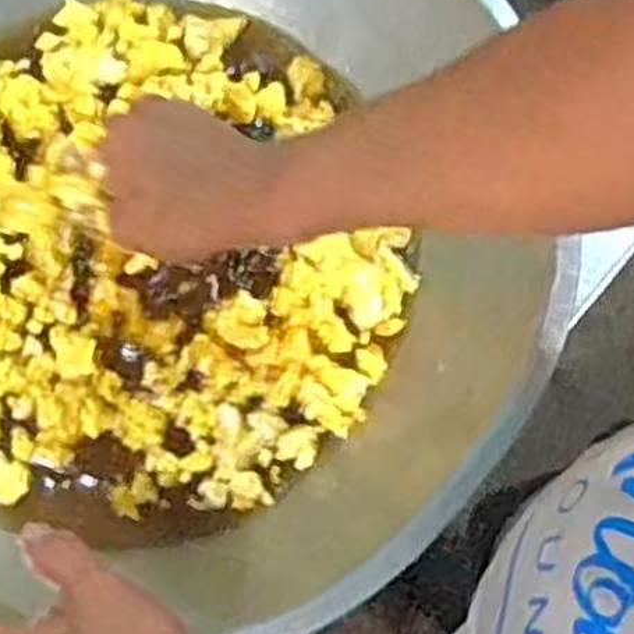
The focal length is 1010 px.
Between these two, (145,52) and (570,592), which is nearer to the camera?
(570,592)

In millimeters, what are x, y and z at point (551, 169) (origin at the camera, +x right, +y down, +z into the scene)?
(98, -62, 434)

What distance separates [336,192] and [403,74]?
0.628 feet

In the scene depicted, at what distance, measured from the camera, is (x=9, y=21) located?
2.102ft

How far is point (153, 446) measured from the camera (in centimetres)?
56.3

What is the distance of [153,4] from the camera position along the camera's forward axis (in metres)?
0.654

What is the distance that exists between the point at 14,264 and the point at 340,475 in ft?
0.743

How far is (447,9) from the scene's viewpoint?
0.594 metres

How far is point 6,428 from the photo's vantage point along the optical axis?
0.561 metres

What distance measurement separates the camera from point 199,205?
1.618 ft

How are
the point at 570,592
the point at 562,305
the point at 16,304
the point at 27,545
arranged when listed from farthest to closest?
the point at 16,304 → the point at 562,305 → the point at 27,545 → the point at 570,592

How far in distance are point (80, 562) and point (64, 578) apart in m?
0.011

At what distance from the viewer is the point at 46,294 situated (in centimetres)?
58.2

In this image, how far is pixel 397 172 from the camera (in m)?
0.448

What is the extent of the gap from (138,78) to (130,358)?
18.0 cm

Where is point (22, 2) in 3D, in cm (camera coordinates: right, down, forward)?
(-19.1, -20.4, 64.1)

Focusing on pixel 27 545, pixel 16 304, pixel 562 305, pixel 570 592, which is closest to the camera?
pixel 570 592

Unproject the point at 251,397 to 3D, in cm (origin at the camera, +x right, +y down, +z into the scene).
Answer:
(-3.8, 4.6, 57.4)

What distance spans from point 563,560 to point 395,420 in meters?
0.226

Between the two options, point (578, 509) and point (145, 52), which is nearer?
point (578, 509)

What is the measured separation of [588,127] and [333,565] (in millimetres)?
264

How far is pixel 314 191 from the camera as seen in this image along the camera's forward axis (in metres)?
0.465
